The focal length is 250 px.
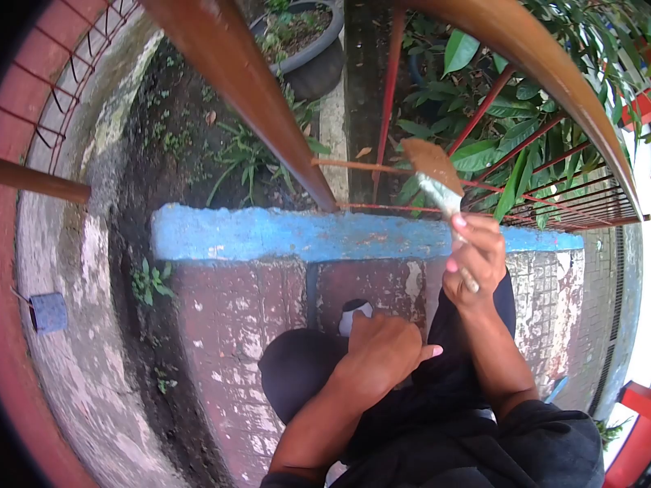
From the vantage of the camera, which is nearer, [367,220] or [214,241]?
[214,241]

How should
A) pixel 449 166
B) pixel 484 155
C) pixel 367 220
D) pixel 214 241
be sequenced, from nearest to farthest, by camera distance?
pixel 449 166 < pixel 484 155 < pixel 214 241 < pixel 367 220

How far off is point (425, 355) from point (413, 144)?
0.279 m

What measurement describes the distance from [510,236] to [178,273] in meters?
1.276

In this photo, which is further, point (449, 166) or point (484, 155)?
point (484, 155)

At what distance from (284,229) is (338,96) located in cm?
78.8

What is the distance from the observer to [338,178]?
0.999m

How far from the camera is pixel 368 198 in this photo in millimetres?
1222

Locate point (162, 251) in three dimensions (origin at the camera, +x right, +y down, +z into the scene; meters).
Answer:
(-0.402, 0.019, 0.521)

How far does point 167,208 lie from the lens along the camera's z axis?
0.534 meters

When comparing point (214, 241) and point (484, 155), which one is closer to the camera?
point (484, 155)

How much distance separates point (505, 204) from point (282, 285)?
498 mm

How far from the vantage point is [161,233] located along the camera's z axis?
0.522m

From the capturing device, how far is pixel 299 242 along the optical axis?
0.619m

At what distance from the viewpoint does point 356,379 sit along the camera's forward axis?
22.6cm

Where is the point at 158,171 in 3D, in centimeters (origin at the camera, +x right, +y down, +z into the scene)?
(-44.6, -18.6, 53.5)

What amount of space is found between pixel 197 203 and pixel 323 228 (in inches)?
16.14

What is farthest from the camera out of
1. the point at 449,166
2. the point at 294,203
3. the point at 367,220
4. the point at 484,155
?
the point at 294,203

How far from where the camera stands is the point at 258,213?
0.600m

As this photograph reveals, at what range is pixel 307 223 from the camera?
2.076 ft

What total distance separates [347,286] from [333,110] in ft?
2.584

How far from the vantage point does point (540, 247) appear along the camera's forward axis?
1036mm

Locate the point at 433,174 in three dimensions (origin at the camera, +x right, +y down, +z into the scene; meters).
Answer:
(0.127, -0.084, 0.271)
